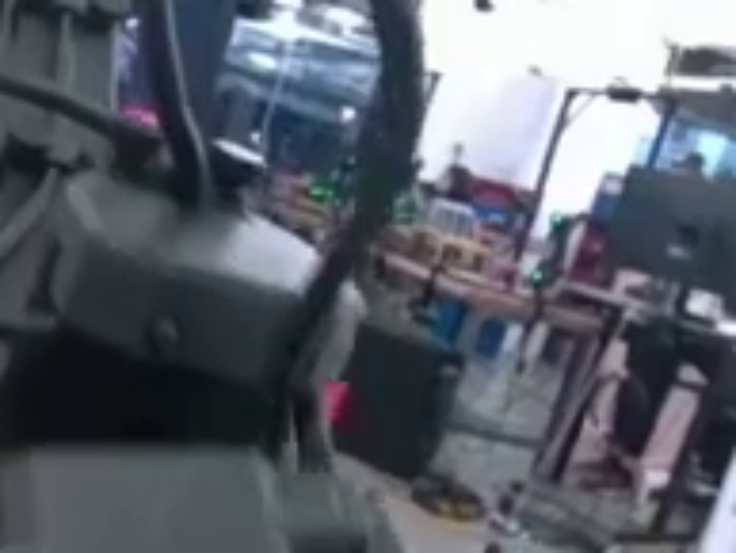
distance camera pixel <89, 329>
22.2 centimetres

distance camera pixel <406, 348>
474.4 centimetres

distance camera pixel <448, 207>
526.5 centimetres

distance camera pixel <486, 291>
496.6 centimetres

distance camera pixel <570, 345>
486.4 centimetres

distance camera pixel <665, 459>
474.1 centimetres

